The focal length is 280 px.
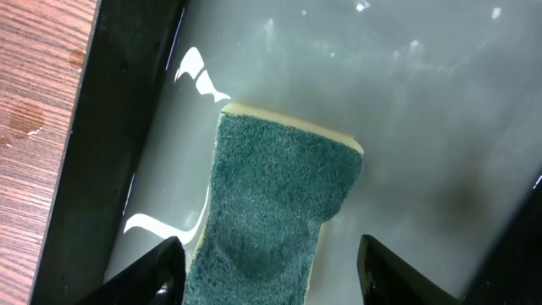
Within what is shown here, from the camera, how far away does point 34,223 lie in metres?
0.14

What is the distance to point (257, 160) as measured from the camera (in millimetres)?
98

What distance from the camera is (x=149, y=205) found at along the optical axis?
0.439ft

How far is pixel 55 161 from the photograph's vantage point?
0.445ft

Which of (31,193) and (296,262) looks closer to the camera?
(296,262)

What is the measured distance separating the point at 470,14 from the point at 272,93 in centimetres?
8.7

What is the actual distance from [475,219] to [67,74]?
20.3cm

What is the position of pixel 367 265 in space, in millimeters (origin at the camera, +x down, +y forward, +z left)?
(35, 85, -30)

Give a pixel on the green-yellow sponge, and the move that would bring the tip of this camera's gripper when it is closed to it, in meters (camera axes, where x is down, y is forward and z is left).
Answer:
(279,195), offset (-0.019, 0.004, -0.004)

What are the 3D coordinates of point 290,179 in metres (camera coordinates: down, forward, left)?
(0.009, 0.098, -0.007)

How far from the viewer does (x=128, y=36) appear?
0.09 meters

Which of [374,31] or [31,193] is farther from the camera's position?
[31,193]

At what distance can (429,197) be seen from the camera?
12.7 cm

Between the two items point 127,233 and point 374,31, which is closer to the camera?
point 374,31

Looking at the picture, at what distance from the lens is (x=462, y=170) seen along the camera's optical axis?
0.405 feet

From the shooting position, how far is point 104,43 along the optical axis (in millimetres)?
84

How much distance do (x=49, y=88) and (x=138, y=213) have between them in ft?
0.24

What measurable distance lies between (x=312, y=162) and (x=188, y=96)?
0.211 feet
